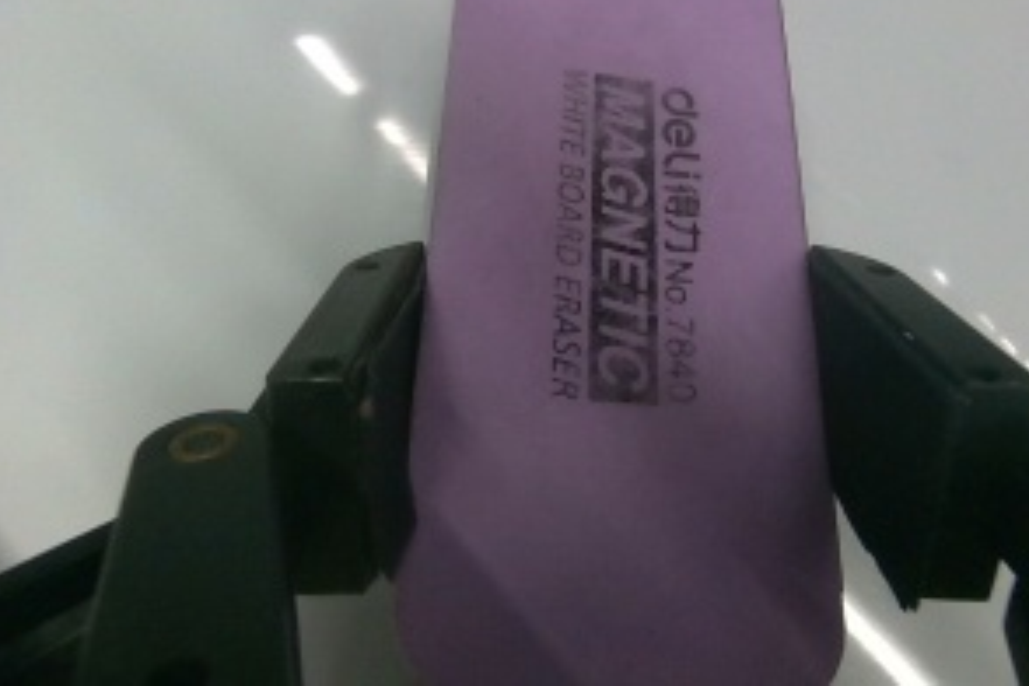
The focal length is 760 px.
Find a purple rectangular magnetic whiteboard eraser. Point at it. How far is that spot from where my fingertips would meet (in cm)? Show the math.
Where the fingertips would meet: at (598, 310), depth ~ 11.2 cm
Purple rectangular magnetic whiteboard eraser: at (624, 551), depth ~ 7.7 cm
Ahead = object depth - fingertip depth = 7.7 - 11.2 = -3.5 cm
Right of the fingertips ~ 0.0 cm
Down from the fingertips ~ 2.2 cm
Straight-line distance = sqrt(ahead**2 + right**2 + down**2) = sqrt((-3.5)**2 + 0.0**2 + 2.2**2) = 4.1 cm
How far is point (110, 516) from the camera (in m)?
0.100
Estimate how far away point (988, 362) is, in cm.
6.8
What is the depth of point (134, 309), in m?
0.110
